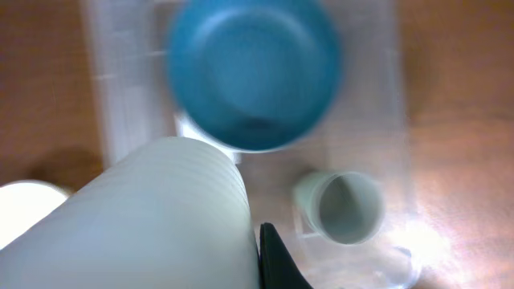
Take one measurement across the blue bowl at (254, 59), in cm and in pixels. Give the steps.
True span: about 20.7 cm
Opposite edges: (169, 75), (340, 75)
Apparent span = 340 - 169 = 171 px
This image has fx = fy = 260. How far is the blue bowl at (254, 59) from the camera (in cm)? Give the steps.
Depth = focal length * true span / apparent span = 260 * 20.7 / 171 = 31.5 cm
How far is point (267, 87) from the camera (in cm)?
35.0
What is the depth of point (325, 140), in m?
0.385
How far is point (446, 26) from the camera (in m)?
0.408
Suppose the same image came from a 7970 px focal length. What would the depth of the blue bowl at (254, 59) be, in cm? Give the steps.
Depth = focal length * true span / apparent span = 7970 * 20.7 / 171 = 964.8 cm
